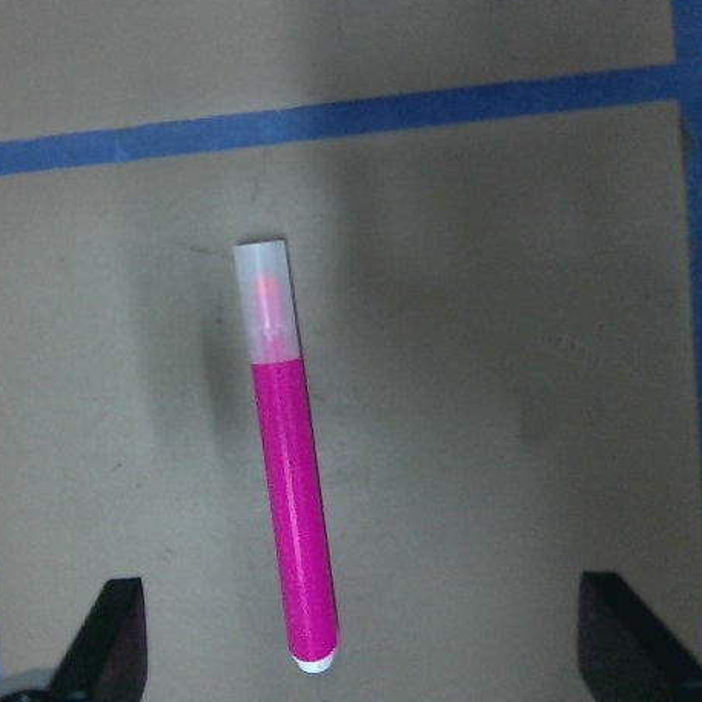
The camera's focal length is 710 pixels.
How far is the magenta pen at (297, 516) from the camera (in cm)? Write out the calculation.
True size ≈ 13.2 cm
Edges: (258, 241), (319, 671)
Size in the image = √((319 − 258)² + (671 − 241)²) = 434 px
Depth = focal length × true size / size in the image = 710 × 13.2 / 434 = 21.6 cm
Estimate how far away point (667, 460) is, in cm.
20.5
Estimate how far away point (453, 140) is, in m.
0.20
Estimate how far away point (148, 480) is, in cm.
21.5
